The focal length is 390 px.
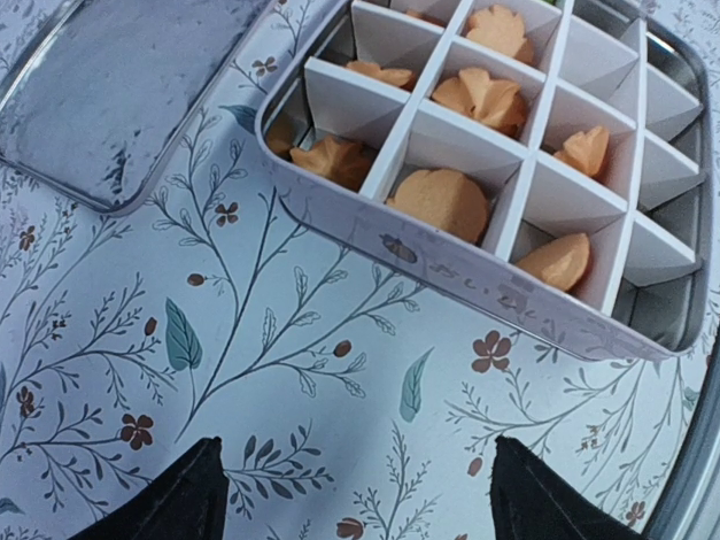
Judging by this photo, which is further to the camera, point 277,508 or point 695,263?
point 277,508

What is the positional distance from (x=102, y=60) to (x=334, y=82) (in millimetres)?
176

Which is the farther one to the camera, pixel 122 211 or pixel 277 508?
pixel 122 211

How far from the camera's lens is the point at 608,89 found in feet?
0.541

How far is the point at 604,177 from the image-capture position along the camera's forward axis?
0.142 m

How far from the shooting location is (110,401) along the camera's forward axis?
0.495 ft

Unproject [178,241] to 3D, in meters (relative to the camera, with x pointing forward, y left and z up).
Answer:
(0.167, 0.084, 0.013)

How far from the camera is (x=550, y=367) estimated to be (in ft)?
0.524

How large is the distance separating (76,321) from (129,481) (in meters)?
0.082

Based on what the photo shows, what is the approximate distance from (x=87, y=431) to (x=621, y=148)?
0.277 metres

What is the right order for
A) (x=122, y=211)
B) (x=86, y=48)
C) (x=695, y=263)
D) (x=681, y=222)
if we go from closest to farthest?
(x=695, y=263) < (x=681, y=222) < (x=122, y=211) < (x=86, y=48)

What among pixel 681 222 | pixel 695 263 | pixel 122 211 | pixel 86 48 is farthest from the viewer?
pixel 86 48

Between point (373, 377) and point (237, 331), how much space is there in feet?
0.199

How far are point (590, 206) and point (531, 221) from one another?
3.3 centimetres

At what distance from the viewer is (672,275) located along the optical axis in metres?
0.133

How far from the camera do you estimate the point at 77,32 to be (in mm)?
194

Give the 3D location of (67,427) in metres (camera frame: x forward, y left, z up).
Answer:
(0.147, 0.145, -0.079)

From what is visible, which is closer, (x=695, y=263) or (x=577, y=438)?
(x=695, y=263)

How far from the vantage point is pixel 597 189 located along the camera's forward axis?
12.3cm

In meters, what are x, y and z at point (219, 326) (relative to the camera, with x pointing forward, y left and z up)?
(0.160, 0.060, -0.025)

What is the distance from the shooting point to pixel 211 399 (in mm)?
154

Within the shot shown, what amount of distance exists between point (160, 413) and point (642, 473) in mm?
239

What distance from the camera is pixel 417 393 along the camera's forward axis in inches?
6.17
